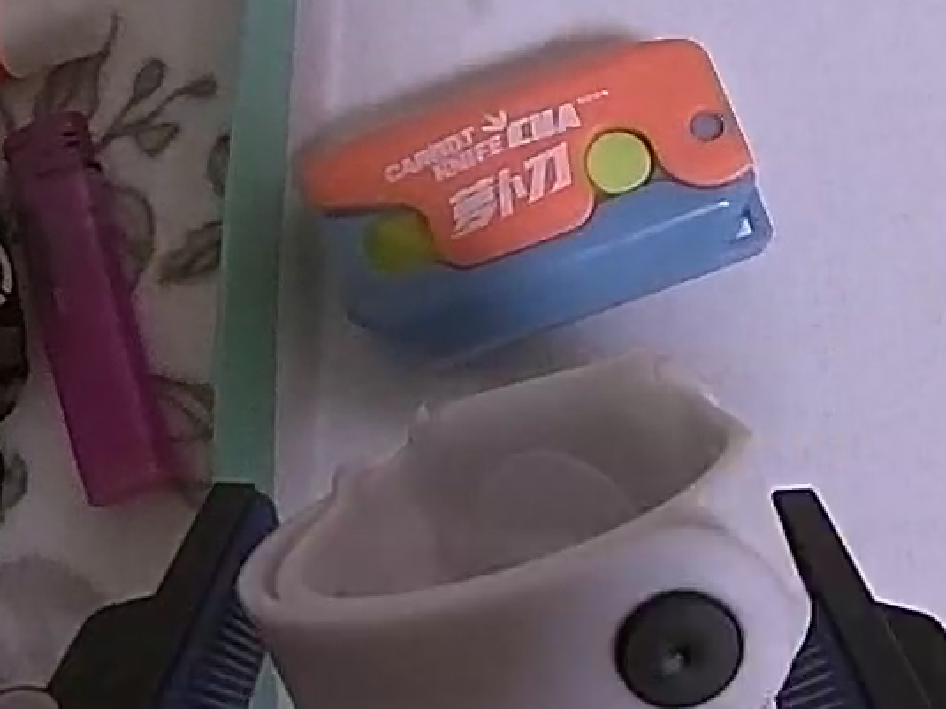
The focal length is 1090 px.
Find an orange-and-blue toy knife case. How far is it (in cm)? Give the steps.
Pixel: (536, 197)
Edges: (329, 267), (736, 119)
Span in the image = √((736 − 329)² + (267 − 119)²) = 433 px
True span ≈ 7.0 cm
Distance = focal length × true span ÷ span in the image = 1090 × 7.0 ÷ 433 = 17.6 cm
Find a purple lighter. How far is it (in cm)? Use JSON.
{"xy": [94, 322], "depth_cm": 19.8}
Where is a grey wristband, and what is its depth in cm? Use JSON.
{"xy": [483, 621], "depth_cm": 8.1}
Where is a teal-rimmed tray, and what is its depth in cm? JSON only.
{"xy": [269, 108], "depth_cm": 18.7}
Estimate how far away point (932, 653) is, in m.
0.083
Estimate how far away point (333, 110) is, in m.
0.208
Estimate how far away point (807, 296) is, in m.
0.182
